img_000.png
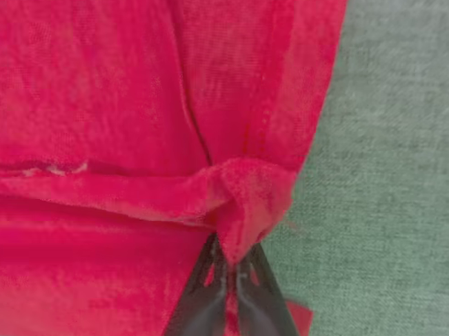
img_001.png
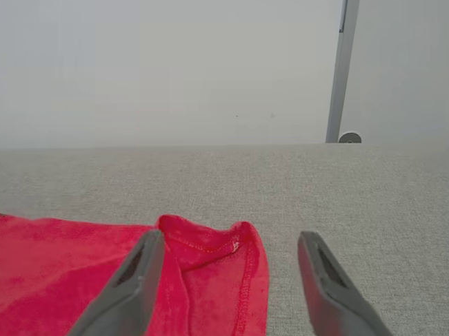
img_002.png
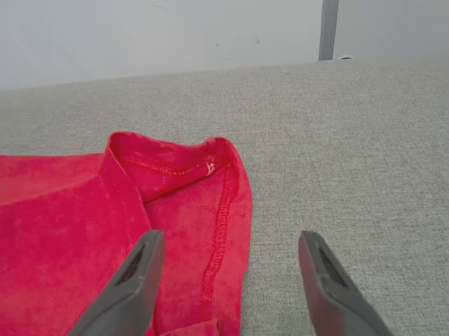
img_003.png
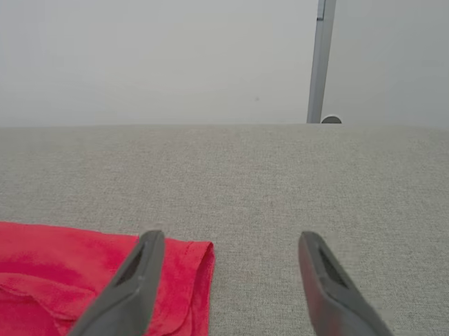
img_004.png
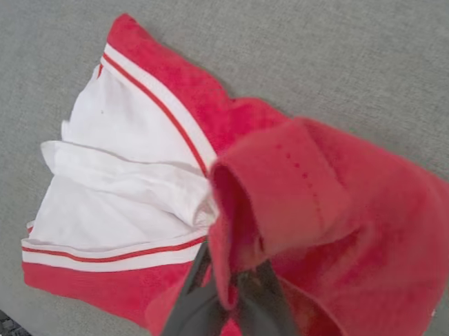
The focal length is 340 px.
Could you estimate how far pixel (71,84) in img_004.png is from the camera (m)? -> ~0.275 m
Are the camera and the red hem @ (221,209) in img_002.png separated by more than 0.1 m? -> yep
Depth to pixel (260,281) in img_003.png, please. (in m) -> ~0.242 m
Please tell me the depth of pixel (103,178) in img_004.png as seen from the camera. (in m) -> ~0.231 m
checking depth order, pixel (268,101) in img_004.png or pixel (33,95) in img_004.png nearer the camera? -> pixel (268,101) in img_004.png
